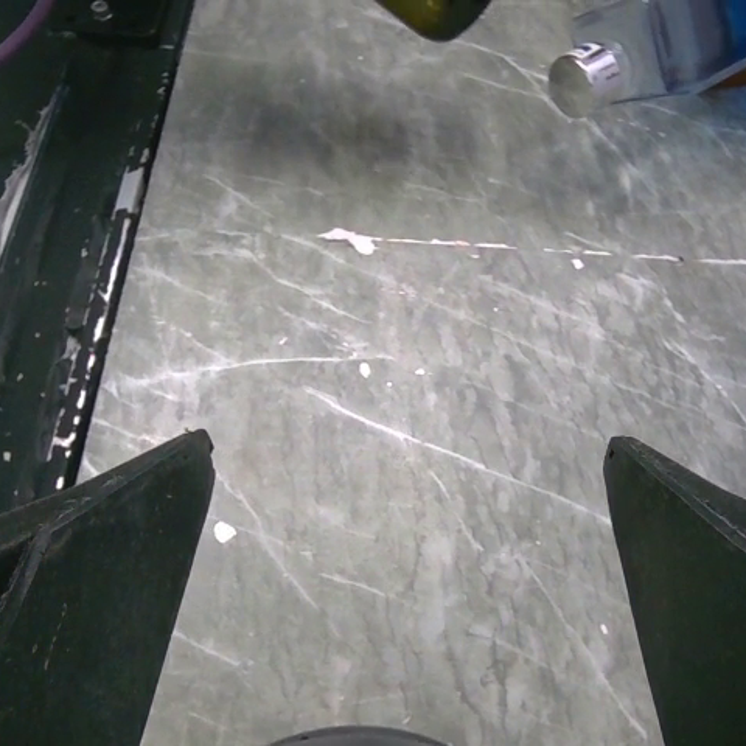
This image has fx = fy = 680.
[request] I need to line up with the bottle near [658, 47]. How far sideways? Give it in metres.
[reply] right 0.127 metres
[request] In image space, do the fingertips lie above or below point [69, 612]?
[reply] above
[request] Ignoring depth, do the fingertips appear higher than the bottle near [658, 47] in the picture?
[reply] no
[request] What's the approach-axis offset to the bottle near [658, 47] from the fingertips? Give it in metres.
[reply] 0.282 metres
